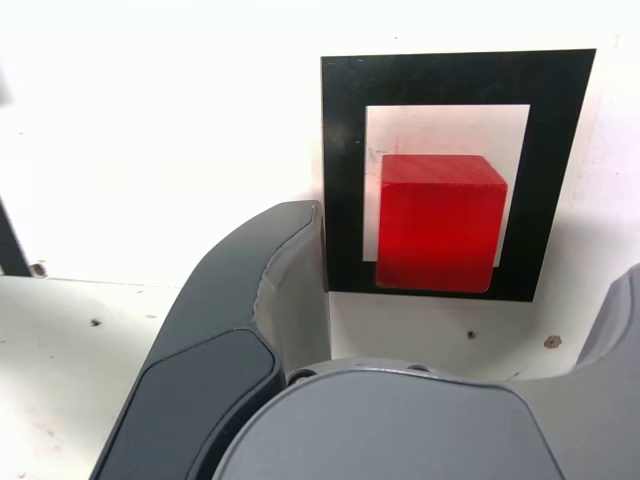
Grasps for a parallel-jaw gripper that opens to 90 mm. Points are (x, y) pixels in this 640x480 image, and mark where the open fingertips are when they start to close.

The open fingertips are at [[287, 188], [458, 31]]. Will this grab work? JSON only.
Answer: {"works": false, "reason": "misses"}

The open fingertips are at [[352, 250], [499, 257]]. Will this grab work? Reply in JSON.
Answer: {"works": true}

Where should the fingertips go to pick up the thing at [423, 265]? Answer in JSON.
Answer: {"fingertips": [[354, 207], [508, 213]]}

